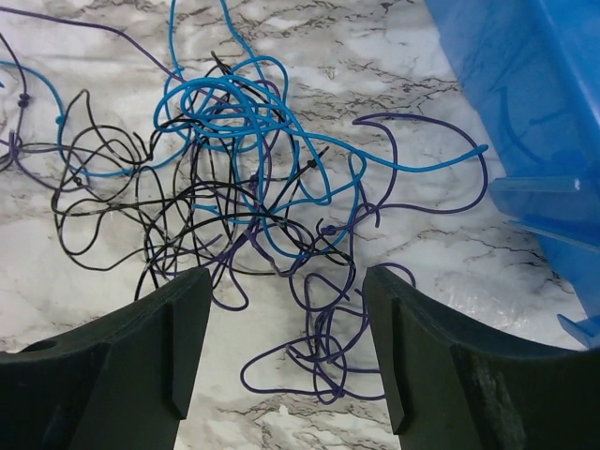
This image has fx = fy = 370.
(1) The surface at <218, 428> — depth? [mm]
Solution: The depth is 239mm.
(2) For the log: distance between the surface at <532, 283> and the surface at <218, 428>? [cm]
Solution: Roughly 20.8cm in a straight line.
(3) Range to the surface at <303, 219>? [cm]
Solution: Roughly 21.1cm from the viewpoint.
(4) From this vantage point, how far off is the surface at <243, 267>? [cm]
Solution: Close to 22.2cm.
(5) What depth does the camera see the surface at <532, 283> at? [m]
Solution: It's about 0.190m away.
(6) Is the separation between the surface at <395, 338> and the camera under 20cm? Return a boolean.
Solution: true
